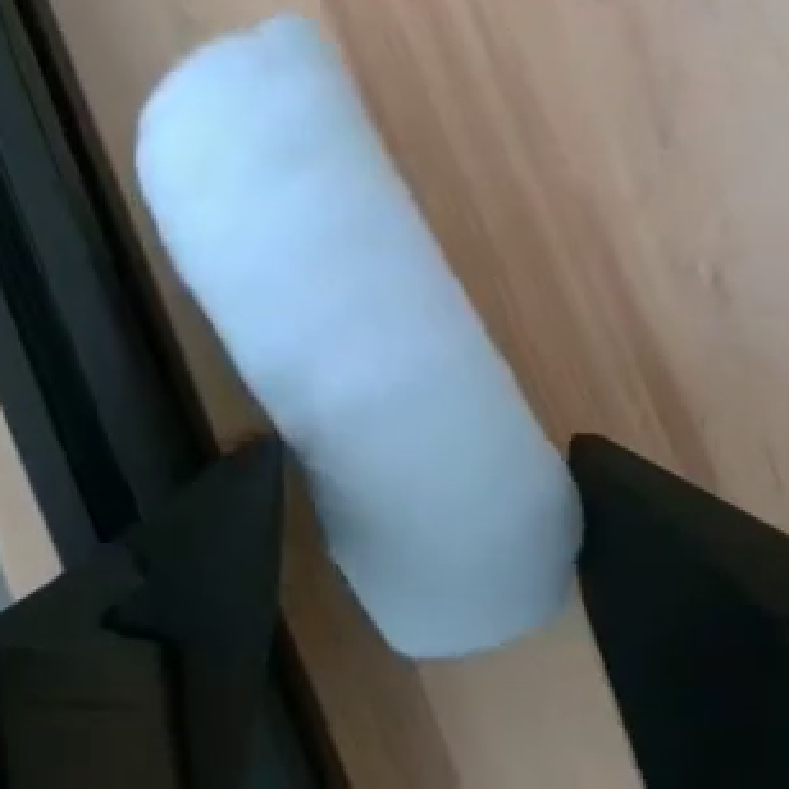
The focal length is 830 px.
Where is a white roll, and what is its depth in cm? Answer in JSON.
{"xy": [354, 449], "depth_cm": 9.4}
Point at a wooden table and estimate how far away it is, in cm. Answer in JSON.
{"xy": [746, 203], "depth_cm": 11.1}
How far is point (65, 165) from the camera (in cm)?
11.0
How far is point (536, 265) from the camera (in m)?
0.12
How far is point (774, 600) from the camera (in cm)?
6.4
